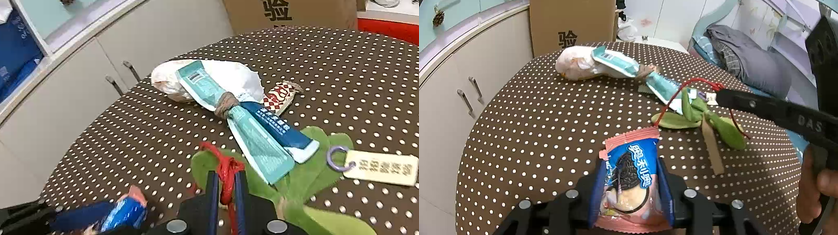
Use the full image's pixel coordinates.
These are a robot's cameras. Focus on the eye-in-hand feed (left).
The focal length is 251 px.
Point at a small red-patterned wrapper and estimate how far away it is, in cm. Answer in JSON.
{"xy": [280, 99], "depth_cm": 23.2}
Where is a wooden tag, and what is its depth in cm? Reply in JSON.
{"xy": [383, 170], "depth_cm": 14.9}
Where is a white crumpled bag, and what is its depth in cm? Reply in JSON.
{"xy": [229, 75], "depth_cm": 24.8}
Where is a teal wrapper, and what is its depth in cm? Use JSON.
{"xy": [258, 133], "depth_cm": 19.5}
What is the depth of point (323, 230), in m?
0.129
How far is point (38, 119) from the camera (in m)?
0.509
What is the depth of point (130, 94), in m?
0.361
